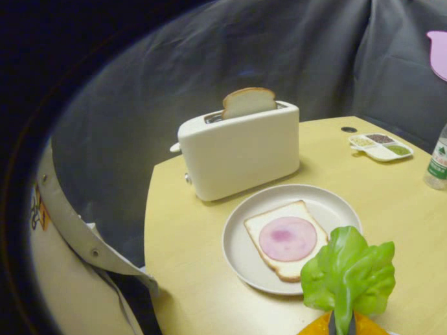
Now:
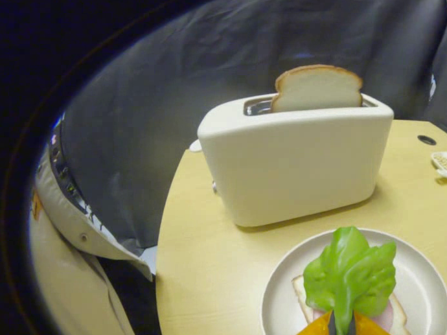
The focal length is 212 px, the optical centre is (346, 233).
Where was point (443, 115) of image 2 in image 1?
[364, 107]
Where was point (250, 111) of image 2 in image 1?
[208, 121]
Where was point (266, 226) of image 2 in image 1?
[224, 199]
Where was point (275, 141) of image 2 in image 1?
[227, 136]
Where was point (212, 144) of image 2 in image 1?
[187, 143]
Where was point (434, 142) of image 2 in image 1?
[355, 130]
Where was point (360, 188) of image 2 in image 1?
[288, 164]
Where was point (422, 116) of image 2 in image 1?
[348, 112]
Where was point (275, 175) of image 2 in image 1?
[228, 158]
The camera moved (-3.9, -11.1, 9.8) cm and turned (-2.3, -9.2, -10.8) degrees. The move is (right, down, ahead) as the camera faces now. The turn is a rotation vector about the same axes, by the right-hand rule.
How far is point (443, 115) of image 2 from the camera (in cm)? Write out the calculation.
In image 1: (364, 107)
Lens distortion: too large to triangulate
Depth by eye ~ 58.5 cm
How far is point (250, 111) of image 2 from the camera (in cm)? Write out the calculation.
In image 1: (208, 121)
Lens distortion: too large to triangulate
Depth by eye ~ 17.4 cm
